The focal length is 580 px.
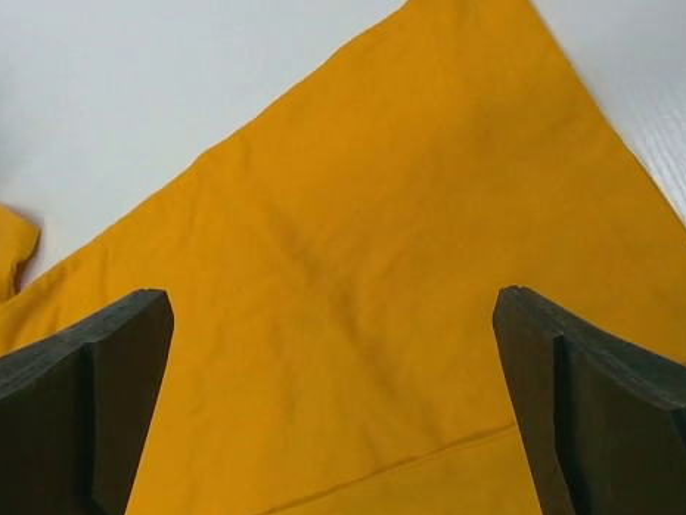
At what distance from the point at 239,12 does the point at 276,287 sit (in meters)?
0.17

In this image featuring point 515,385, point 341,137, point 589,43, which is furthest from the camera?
point 341,137

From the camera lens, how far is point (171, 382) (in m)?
0.34

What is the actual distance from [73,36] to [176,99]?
124 mm

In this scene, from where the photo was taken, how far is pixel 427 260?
0.28m

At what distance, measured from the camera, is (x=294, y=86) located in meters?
0.33

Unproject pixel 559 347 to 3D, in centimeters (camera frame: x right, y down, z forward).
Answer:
(4.0, 1.6, 10.5)

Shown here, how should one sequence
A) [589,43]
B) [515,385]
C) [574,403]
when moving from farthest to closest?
[589,43] > [515,385] > [574,403]

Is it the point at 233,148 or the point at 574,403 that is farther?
the point at 233,148

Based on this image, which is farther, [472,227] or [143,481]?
[143,481]

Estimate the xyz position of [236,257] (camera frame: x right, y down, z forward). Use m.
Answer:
(-0.060, 0.000, 0.332)

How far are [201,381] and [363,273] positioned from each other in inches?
4.61

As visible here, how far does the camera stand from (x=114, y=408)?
0.381 feet

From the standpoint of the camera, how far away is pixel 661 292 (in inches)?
9.21

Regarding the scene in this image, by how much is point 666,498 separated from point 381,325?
219mm

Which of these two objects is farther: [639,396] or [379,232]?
[379,232]

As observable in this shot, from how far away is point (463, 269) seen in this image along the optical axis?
0.27m

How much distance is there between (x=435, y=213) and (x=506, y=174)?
0.04 meters

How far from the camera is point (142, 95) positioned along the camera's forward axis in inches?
14.99

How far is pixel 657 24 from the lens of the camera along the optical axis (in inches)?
9.56

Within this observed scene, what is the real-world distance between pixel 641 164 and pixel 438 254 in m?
0.10

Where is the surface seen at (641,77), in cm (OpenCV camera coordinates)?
(13.0, -7.8, 24.4)

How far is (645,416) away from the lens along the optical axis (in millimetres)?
75
